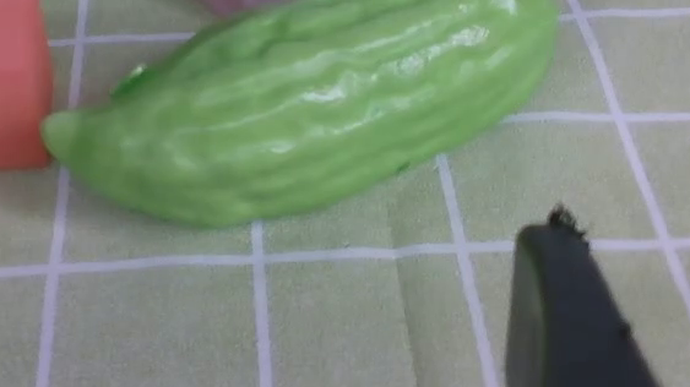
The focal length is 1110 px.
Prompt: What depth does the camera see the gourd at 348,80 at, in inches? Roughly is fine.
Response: It's roughly 10 in from the lens.

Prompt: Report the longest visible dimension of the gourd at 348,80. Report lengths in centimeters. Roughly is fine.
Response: About 12 cm, I think.

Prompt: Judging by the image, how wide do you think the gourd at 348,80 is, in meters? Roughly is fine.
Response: Around 0.05 m, I'd say.

